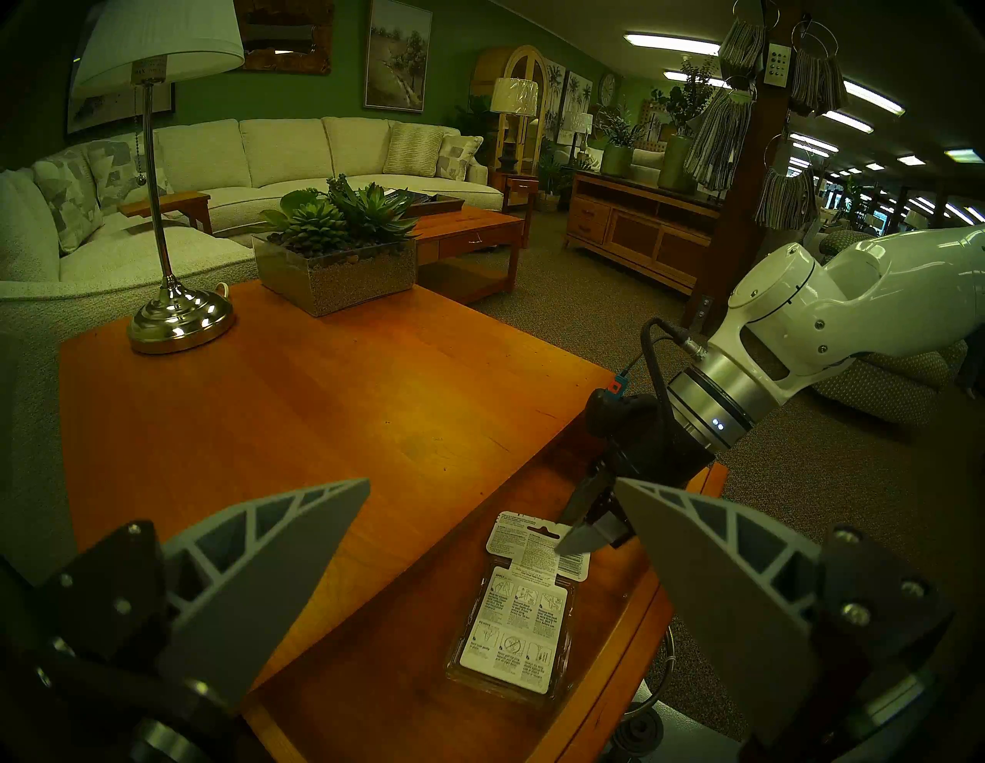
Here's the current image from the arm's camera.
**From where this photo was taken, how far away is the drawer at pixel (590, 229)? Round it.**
3.1 meters.

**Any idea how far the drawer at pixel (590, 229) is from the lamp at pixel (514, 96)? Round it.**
1.2 meters.

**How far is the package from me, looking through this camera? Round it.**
0.3 meters.

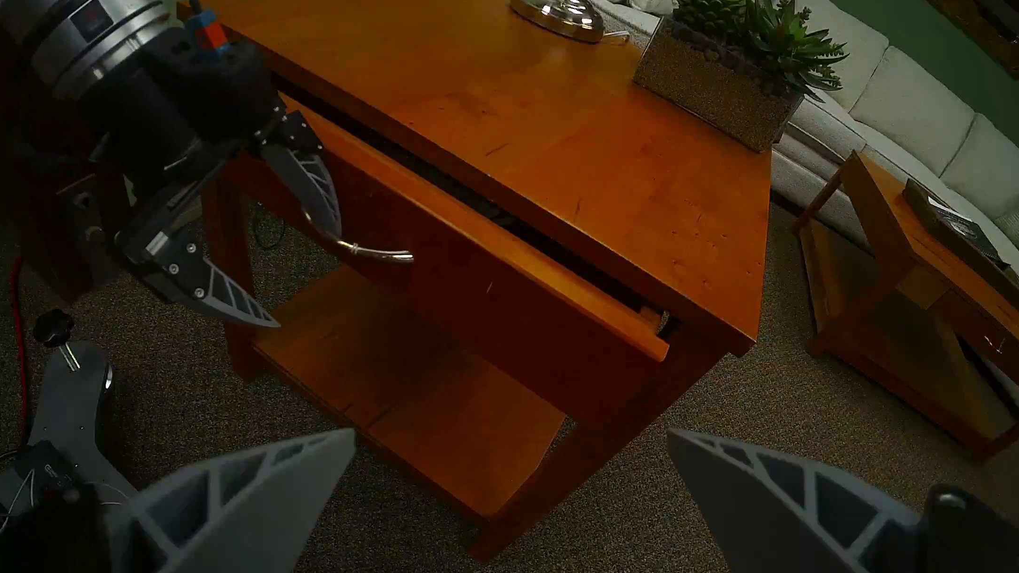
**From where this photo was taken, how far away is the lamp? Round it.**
0.6 meters.

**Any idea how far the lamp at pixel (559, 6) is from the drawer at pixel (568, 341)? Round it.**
0.6 meters.

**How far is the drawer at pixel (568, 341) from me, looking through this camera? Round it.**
0.3 meters.

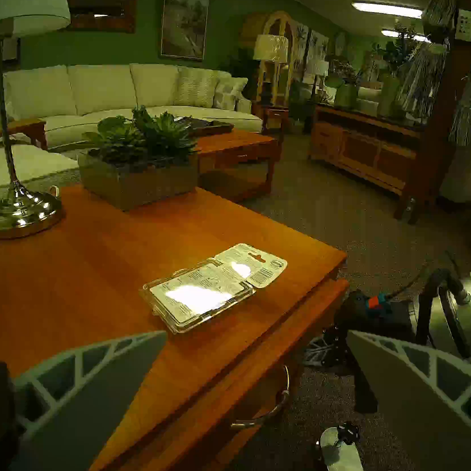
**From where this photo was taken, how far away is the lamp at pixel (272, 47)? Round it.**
2.6 meters.

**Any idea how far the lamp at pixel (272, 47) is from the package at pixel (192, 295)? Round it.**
3.2 meters.

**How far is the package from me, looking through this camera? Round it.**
0.3 meters.

